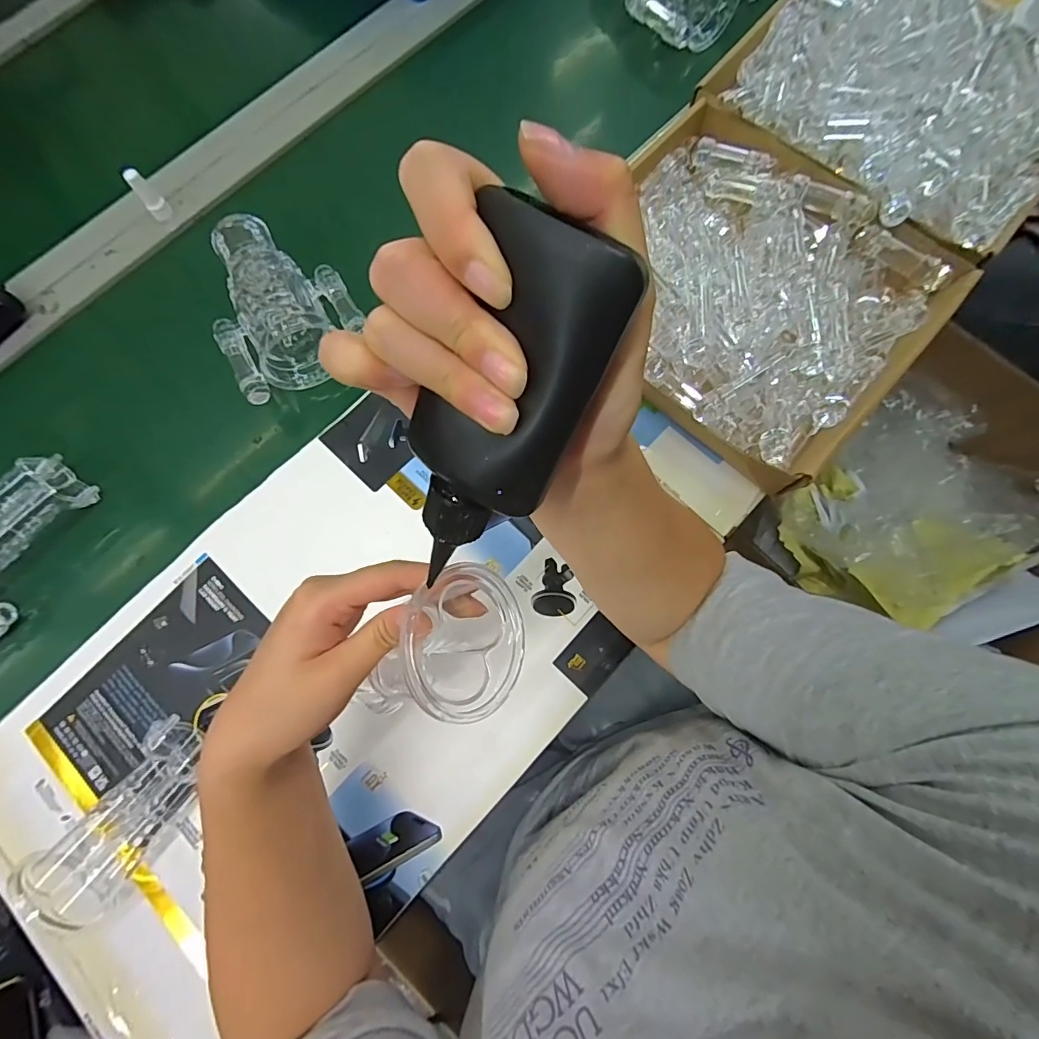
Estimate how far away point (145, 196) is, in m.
0.505
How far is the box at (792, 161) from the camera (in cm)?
45.0
